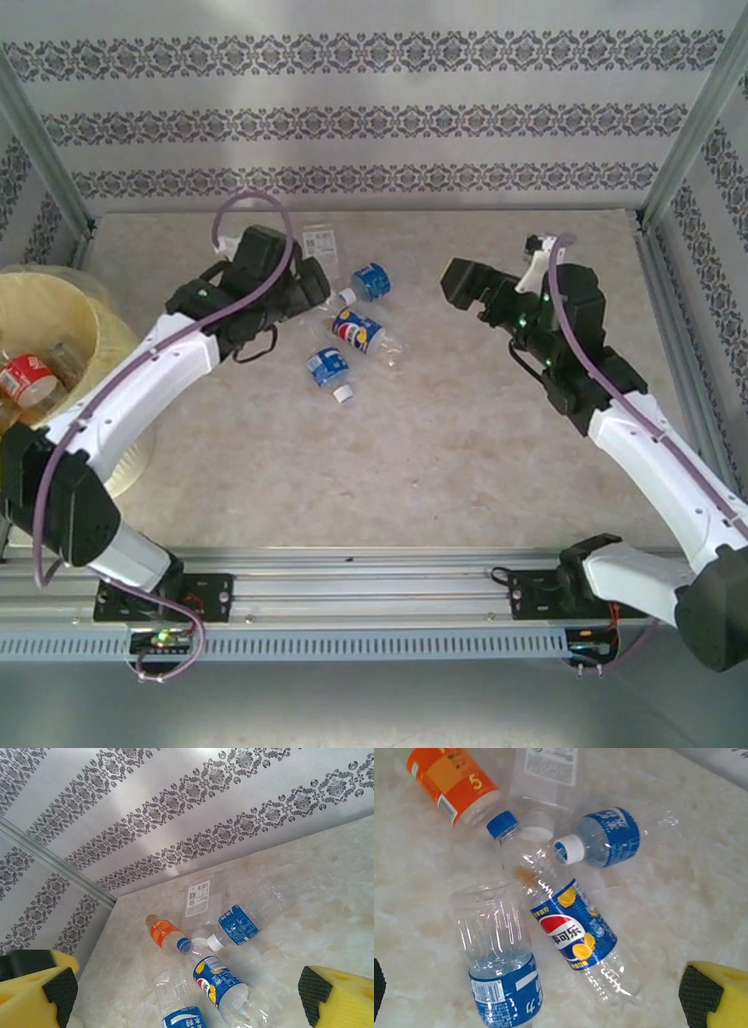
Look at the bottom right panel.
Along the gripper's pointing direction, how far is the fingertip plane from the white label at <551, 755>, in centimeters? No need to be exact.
28 cm
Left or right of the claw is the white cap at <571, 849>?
Right
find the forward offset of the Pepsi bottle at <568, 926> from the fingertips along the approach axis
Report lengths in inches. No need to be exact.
6 in
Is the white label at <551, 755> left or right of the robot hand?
Right
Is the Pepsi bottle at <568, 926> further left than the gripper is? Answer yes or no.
No
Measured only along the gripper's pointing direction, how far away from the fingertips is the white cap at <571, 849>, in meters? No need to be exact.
0.22 m
